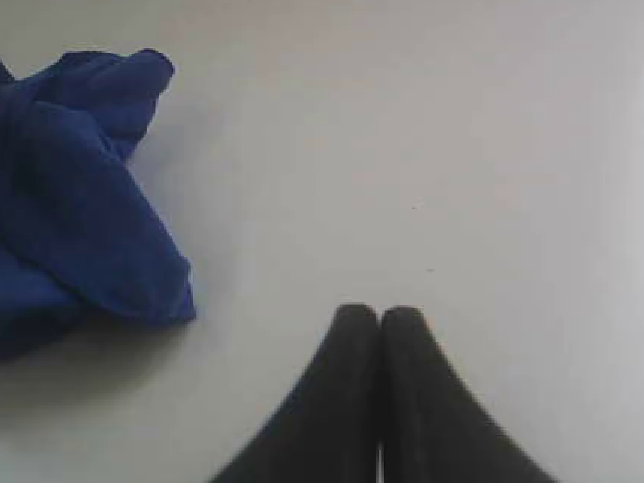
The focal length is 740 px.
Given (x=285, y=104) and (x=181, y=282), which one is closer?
(x=181, y=282)

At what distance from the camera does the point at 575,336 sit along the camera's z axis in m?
0.319

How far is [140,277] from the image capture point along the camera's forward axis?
326 millimetres

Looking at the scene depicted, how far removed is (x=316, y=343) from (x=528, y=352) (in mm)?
91

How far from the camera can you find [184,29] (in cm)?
58.9

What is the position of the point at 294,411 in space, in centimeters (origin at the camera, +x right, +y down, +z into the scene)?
(-0.3, 1.9, 8.7)

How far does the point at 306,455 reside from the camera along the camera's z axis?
7.8cm

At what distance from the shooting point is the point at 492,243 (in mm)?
369

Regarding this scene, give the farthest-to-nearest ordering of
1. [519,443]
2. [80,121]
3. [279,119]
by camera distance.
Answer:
[279,119], [80,121], [519,443]

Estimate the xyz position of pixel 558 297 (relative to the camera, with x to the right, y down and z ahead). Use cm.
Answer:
(10.8, 2.5, 33.7)

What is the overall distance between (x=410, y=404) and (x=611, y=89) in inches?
17.16

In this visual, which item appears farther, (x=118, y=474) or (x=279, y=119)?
(x=279, y=119)

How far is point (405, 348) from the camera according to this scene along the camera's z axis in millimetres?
102

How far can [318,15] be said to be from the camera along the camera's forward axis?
591mm

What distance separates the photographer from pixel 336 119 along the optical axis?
46.7 cm

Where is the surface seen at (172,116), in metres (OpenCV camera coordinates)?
(-0.097, -0.081, 0.485)

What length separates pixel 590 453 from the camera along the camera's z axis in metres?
0.278

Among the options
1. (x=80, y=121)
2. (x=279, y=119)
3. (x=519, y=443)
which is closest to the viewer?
(x=519, y=443)

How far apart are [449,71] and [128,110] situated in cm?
21.7

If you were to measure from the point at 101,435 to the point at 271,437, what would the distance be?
9.58 inches

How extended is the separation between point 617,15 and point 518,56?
10.5 centimetres

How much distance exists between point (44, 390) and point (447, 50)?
35.2cm

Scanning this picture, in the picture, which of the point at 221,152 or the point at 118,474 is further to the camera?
the point at 221,152
